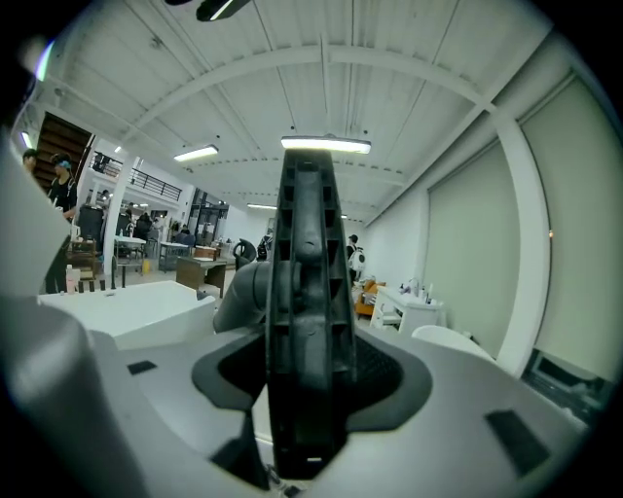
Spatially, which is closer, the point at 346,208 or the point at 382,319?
the point at 382,319

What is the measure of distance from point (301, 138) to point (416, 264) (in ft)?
8.187

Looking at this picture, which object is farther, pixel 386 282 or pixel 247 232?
pixel 247 232

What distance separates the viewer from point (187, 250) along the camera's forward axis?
3.851 m

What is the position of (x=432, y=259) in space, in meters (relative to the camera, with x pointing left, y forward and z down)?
(-1.804, 1.857, 0.129)

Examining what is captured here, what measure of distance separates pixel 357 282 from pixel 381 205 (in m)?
2.348

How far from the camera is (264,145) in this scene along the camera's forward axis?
87.99 inches

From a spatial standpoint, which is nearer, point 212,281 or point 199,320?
point 199,320

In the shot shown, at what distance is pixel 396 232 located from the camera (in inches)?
118.52

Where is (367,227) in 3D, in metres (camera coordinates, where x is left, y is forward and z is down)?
(-1.895, 4.896, -0.818)

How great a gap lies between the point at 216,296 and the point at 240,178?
10.191 feet

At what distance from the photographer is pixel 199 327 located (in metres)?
0.954

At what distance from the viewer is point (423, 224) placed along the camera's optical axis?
2090mm

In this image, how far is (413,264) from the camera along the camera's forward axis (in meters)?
2.166

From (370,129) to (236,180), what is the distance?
3.691 m

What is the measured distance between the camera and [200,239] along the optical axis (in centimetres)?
479.8

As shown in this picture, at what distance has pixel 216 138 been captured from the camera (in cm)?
200.1
